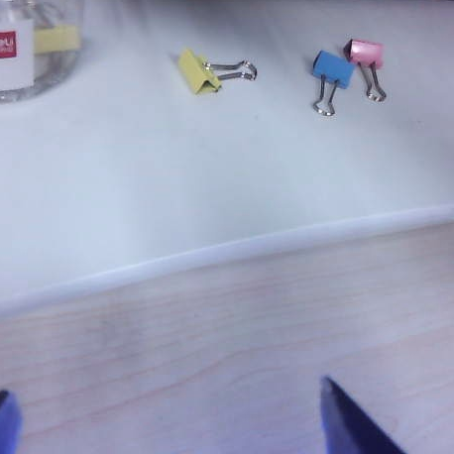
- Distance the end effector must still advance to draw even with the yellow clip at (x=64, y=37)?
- 16.6 centimeters
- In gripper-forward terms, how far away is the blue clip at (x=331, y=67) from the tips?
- 24.3 centimeters
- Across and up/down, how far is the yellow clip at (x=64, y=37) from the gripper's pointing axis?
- 6.2 centimeters left; 5.0 centimeters up
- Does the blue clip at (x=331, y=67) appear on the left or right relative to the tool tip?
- right
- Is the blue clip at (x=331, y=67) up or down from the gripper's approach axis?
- up
